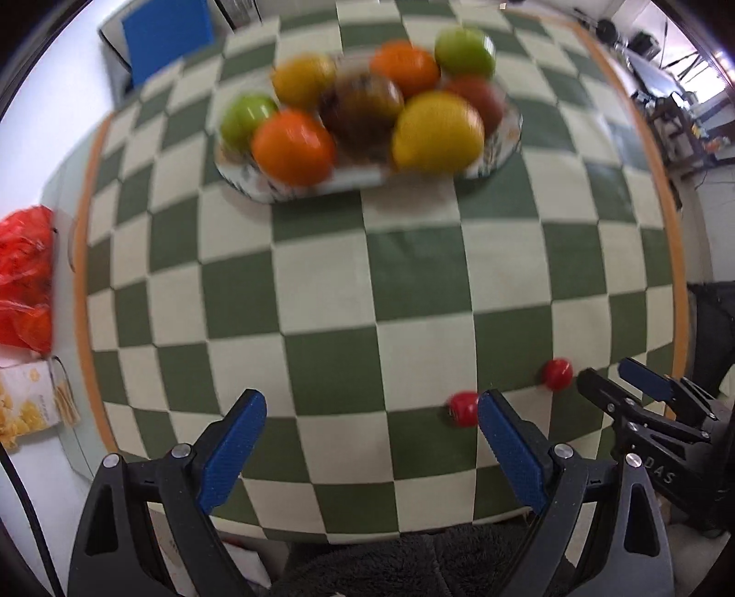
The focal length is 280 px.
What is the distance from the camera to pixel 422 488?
22.3 cm

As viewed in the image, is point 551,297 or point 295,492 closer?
point 551,297

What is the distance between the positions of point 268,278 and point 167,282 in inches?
4.70

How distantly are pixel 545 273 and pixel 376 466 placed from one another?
226mm

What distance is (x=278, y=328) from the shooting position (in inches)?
8.82

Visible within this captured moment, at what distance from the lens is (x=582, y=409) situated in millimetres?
211

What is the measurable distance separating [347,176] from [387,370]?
0.156m

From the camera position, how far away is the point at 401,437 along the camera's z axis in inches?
8.74

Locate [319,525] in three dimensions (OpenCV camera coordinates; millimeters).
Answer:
(-53, 224, 232)

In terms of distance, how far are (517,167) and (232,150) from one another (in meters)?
0.248

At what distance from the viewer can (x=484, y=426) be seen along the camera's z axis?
104mm

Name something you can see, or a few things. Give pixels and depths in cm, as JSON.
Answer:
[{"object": "oval patterned plate", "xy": [508, 147], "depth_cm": 18.0}]

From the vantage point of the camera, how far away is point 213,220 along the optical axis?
224 mm

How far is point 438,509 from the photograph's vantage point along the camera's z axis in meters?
0.224

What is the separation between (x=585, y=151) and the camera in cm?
19.8

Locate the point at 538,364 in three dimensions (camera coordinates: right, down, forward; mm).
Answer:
(147, 46, 212)
